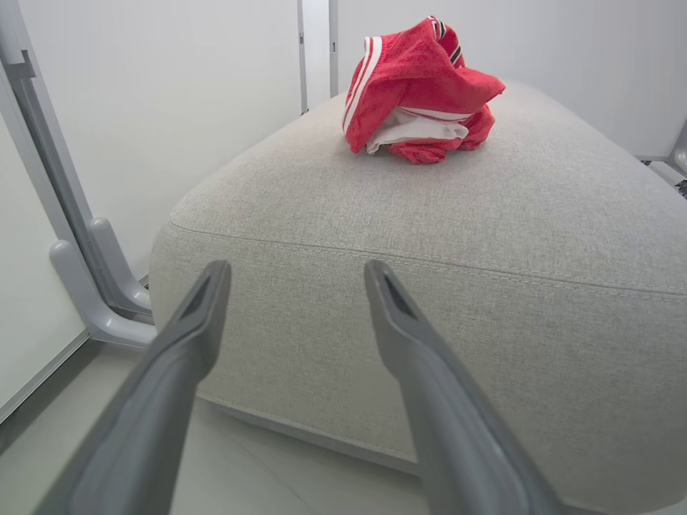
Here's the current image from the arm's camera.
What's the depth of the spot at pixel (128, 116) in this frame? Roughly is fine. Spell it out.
Fifty-eight centimetres.

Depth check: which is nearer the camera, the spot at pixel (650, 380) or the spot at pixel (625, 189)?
The spot at pixel (650, 380).

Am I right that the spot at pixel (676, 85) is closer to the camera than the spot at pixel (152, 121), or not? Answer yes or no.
No.

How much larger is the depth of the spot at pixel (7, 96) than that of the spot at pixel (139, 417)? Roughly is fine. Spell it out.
Thirty-three centimetres.

